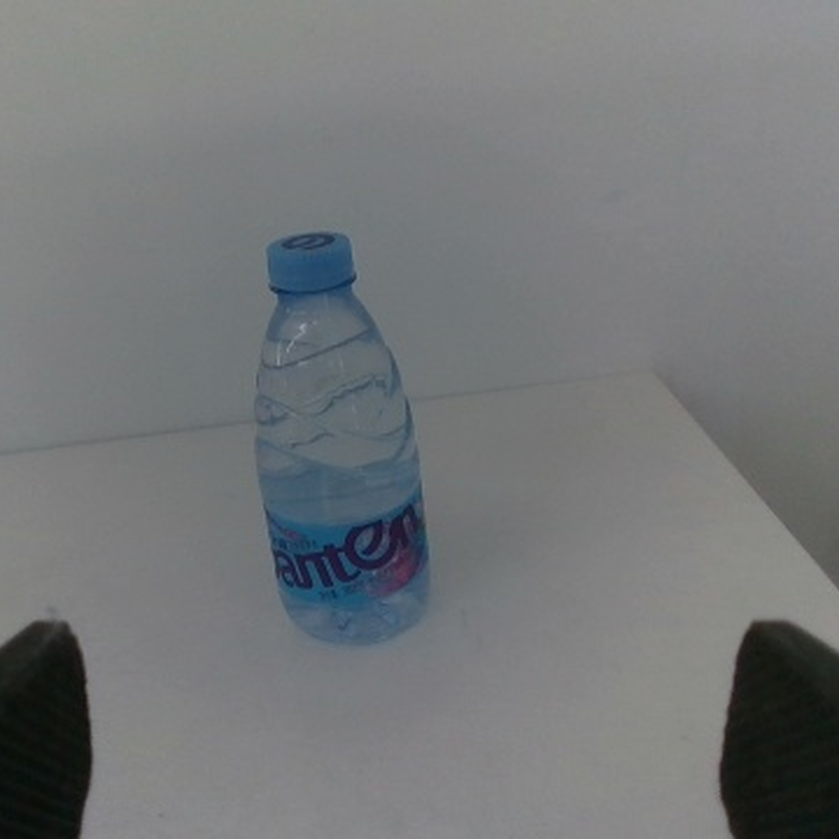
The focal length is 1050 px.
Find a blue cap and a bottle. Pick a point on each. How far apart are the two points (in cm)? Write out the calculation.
Blue cap: at (308, 255), depth ≈ 37.5 cm
Bottle: at (334, 446), depth ≈ 39.5 cm
Gap across the image ≈ 6.9 cm
Depth gap = 39.5 − 37.5 = 2.0 cm
Total distance = √(gap across the image² + depth gap²) = √(6.9² + 2.0²) = 7.2 cm
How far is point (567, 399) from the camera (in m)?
0.636
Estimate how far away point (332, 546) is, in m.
0.407
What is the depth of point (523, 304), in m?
0.639
